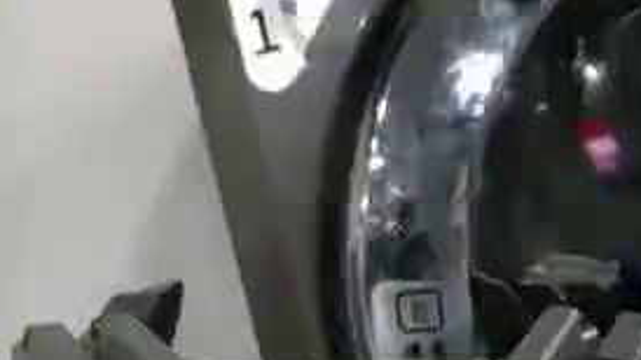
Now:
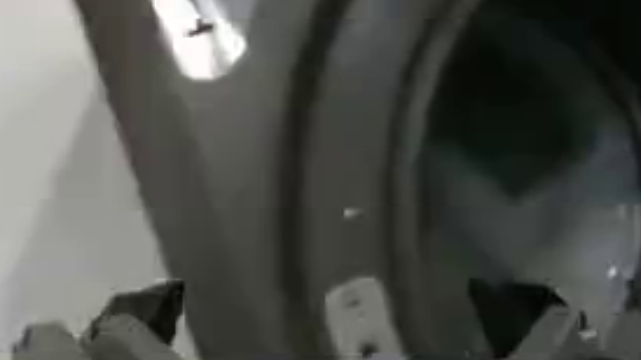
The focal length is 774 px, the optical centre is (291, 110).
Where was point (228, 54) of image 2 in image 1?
[290, 72]
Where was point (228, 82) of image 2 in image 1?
[288, 95]
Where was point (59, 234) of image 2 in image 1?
[189, 189]
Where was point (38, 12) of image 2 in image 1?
out of view
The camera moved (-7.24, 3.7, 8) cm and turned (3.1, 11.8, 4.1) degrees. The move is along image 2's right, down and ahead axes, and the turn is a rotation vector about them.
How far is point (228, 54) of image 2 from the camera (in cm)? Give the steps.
Match in image 1: (290, 72)
Lens distortion: small
With the camera's turn undone = (290, 72) rotated by (-3.1, -11.8, -4.1) degrees = (127, 120)
Parallax in x = 127 - 228 = -101 px
Pixels from centre = 127 - 291 = -164 px
Depth = (focal length * move right - pixels from centre * move ahead) / parallax = (774 * (-7.24) - (-164) * 8) / (-101) = (-5603.76 - (-1312)) / (-101) = -4291.76 / (-101) = 42.5 cm
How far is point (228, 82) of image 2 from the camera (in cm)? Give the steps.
Match in image 1: (288, 95)
Lens distortion: small
With the camera's turn undone = (288, 95) rotated by (-3.1, -11.8, -4.1) degrees = (127, 143)
Parallax in x = 127 - 228 = -101 px
Pixels from centre = 127 - 291 = -164 px
Depth = (focal length * move right - pixels from centre * move ahead) / parallax = (774 * (-7.24) - (-164) * 8) / (-101) = (-5603.76 - (-1312)) / (-101) = -4291.76 / (-101) = 42.5 cm
